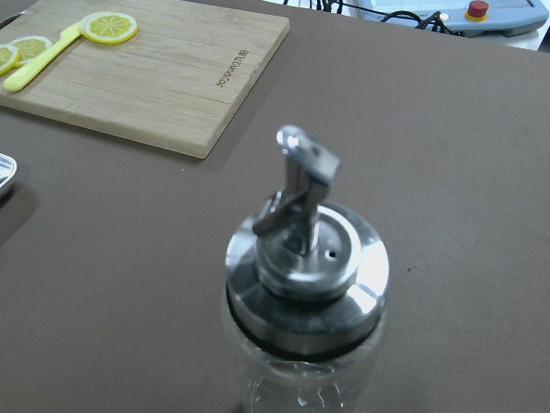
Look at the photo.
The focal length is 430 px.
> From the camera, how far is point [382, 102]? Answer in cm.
44.2 cm.
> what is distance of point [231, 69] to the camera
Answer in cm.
45.4 cm.
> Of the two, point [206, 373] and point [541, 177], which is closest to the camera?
Point [206, 373].
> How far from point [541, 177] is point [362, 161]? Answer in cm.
15.3 cm.
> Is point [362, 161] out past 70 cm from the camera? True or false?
False.
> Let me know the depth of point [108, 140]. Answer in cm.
41.0 cm.
